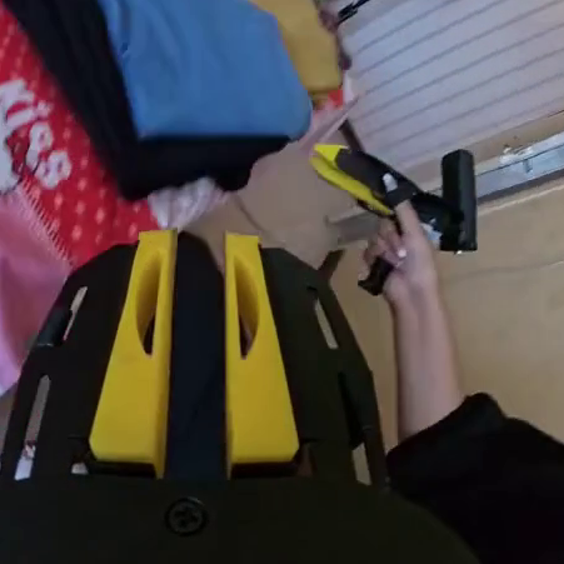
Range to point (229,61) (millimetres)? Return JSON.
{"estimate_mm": 368}

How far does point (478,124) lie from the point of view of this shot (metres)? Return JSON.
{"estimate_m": 1.74}

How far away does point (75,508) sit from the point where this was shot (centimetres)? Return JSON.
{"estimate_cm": 4}

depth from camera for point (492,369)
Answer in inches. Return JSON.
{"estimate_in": 30}

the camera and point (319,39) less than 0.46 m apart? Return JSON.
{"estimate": false}

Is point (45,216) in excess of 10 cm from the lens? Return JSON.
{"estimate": true}

